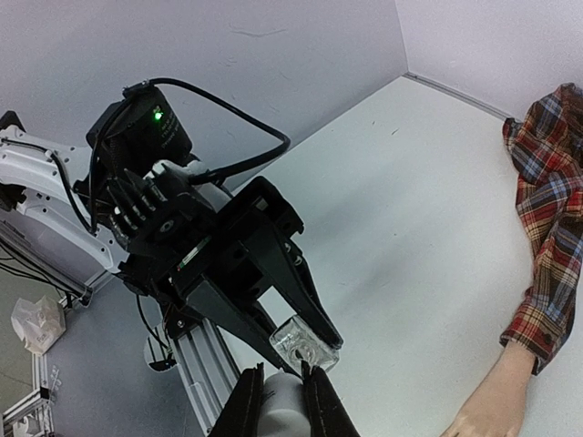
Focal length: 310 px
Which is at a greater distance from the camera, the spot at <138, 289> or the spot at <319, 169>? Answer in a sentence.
Given the spot at <138, 289> and the spot at <319, 169>, the farther one from the lens is the spot at <319, 169>.
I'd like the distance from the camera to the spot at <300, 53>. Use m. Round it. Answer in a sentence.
The photo places the spot at <300, 53> at a depth of 0.61 m.
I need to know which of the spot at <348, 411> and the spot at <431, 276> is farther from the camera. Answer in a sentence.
Comparing how far the spot at <348, 411> and the spot at <431, 276> are from the camera, the farther is the spot at <431, 276>.
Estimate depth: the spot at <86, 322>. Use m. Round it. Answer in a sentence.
The distance from the camera to the spot at <86, 322> is 0.62 m.
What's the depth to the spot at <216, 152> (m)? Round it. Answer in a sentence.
The range from the camera to the spot at <216, 152> is 0.65 m.
